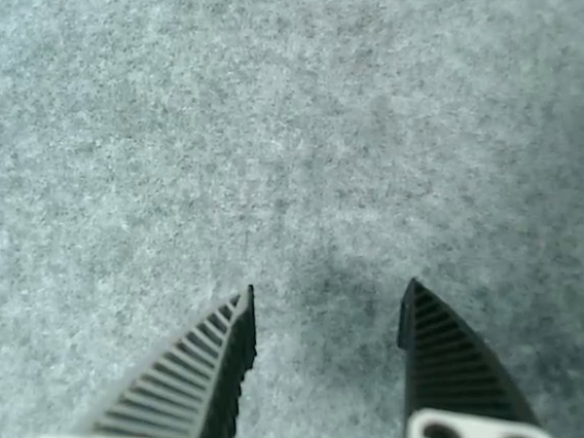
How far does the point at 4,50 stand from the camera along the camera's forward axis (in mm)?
214

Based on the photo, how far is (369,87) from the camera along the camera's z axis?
17.6 cm

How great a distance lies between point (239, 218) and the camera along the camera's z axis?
0.180 m

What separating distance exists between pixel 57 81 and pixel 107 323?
107 millimetres

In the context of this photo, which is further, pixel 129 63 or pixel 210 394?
pixel 129 63

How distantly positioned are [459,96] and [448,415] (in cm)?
12.5

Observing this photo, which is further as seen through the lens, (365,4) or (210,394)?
(365,4)

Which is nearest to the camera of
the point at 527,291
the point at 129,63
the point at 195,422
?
the point at 195,422

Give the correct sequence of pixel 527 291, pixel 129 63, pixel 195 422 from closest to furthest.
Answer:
pixel 195 422 < pixel 527 291 < pixel 129 63

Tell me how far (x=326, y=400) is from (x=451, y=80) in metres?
0.122

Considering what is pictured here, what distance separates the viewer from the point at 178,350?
3.91 inches

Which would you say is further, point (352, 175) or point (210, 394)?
point (352, 175)

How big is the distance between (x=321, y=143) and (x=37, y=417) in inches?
6.02

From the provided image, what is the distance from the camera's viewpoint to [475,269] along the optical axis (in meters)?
0.157

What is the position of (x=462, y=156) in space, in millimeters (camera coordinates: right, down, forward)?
(60, -22, 165)

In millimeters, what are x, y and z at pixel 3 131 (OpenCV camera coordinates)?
(-127, -39, 207)

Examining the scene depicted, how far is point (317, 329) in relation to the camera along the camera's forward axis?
0.168 m

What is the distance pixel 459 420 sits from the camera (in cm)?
7.4

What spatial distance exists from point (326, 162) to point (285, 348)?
0.228 ft

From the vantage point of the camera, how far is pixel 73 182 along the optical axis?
0.642 feet

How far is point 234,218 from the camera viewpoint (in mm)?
180

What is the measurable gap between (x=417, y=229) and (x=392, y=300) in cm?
2.6

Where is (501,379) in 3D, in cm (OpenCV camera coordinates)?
(3.8, 2.9, 8.6)
